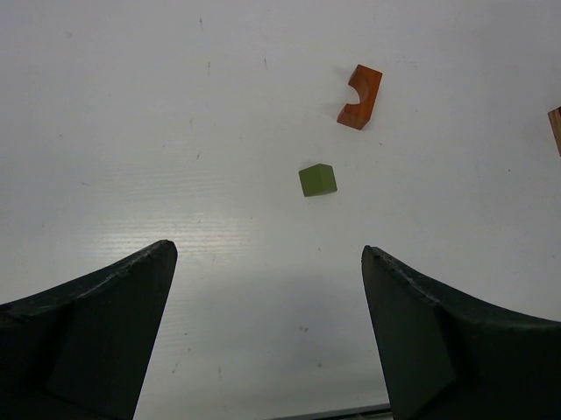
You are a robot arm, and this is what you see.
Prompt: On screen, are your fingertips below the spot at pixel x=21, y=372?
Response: no

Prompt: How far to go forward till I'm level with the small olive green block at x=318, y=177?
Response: 179 millimetres

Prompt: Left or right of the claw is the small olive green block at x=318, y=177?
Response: right

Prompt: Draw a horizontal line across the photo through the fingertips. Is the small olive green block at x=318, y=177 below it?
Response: no

